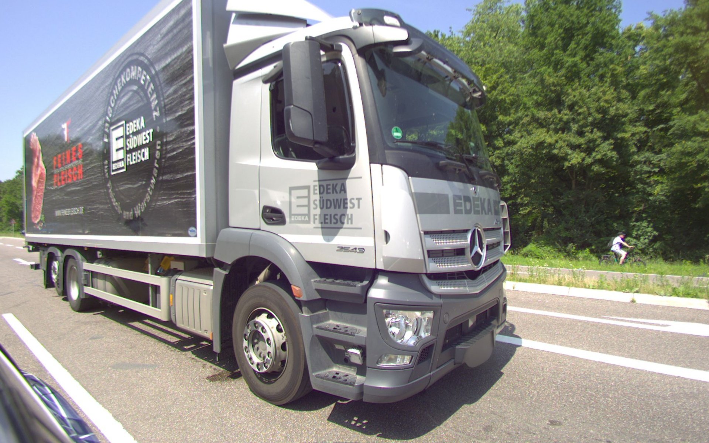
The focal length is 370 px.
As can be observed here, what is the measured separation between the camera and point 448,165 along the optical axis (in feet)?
8.82

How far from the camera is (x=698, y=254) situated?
746 inches

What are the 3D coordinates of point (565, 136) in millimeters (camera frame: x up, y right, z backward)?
(4092, 10899, -18581)

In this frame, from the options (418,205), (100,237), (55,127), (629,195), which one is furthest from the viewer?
(629,195)

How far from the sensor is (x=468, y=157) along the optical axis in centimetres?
291

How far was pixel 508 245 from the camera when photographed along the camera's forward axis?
360 centimetres

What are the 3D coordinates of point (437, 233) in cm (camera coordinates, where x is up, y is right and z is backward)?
(-9, 61, -254)

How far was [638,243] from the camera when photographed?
64.4 feet

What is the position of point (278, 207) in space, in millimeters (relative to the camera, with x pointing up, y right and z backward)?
(103, -575, -3011)

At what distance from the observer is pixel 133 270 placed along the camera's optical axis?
18.5 ft

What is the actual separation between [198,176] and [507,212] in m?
3.04

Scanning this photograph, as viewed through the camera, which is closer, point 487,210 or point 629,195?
point 487,210

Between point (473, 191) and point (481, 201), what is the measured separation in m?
0.10

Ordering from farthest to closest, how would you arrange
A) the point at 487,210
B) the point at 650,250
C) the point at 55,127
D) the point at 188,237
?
1. the point at 650,250
2. the point at 55,127
3. the point at 188,237
4. the point at 487,210

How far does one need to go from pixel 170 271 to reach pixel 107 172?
1573mm

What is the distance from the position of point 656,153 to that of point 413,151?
72.8 ft

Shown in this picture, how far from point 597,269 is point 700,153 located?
24.7ft

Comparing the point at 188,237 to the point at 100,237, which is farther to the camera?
the point at 100,237

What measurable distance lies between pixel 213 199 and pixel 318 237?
142 centimetres

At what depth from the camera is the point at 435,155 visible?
2565mm

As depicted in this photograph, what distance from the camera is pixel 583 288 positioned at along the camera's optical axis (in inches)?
279

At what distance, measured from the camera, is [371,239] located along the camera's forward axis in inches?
92.9

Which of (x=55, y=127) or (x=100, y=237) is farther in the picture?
(x=55, y=127)
